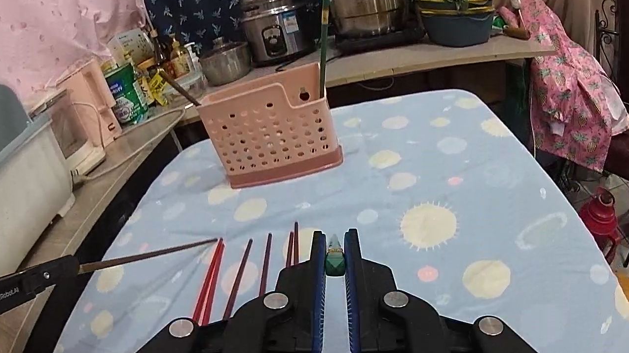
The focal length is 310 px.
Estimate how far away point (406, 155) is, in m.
0.437
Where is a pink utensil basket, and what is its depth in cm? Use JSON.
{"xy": [269, 127], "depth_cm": 41.8}
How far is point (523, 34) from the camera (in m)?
0.771
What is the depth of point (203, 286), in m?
0.308
